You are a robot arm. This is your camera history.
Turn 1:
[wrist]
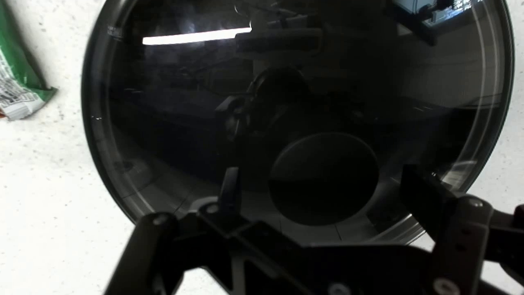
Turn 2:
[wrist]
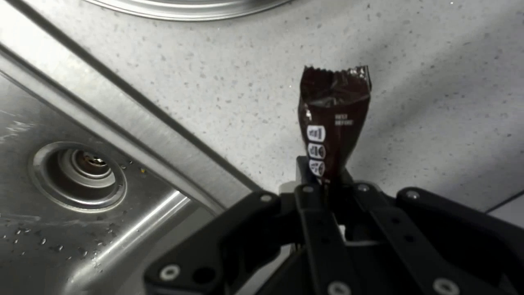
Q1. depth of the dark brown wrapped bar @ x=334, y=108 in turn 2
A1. ~0.125 m

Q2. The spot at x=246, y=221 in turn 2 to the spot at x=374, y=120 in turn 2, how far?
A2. ~0.146 m

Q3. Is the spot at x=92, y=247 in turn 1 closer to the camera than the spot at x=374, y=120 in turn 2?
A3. no

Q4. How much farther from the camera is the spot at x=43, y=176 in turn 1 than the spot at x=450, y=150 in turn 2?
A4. 0.036 m

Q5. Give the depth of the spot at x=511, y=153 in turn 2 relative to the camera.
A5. ~0.239 m

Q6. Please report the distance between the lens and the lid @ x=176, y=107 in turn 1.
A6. ~0.238 m

